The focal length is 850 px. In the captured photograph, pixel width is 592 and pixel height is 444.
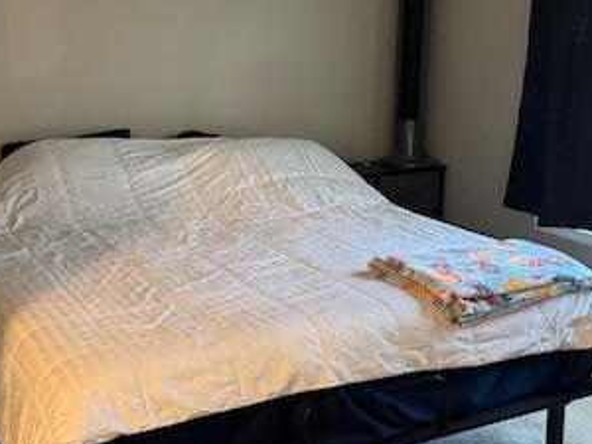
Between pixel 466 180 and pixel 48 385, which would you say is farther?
pixel 466 180

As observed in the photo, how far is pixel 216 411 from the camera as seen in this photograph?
2199 millimetres

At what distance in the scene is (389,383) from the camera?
8.27ft

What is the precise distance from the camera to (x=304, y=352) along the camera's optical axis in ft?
7.66

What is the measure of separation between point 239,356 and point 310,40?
8.04ft

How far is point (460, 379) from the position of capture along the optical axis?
8.70 ft

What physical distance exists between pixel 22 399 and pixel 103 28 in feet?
6.80

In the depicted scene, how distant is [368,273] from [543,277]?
1.78 ft

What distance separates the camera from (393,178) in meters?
4.44

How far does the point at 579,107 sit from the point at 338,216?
43.5 inches

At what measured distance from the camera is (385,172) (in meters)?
4.37

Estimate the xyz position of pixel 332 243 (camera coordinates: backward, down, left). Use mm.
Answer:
(-3193, 77, -131)

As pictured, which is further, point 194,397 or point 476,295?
point 476,295

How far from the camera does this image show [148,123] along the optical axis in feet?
13.0

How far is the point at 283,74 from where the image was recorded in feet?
14.1

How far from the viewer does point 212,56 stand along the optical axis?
13.3ft

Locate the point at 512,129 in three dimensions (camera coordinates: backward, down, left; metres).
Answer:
(-4.14, -0.45, -1.03)

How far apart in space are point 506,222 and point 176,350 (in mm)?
2474

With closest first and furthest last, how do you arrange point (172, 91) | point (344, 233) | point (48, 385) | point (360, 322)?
1. point (48, 385)
2. point (360, 322)
3. point (344, 233)
4. point (172, 91)

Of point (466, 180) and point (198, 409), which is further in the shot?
point (466, 180)

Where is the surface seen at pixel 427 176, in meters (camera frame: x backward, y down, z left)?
(-4.55, -0.24, -0.68)

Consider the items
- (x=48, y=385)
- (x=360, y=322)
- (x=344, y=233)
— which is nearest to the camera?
(x=48, y=385)

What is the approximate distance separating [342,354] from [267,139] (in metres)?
1.80
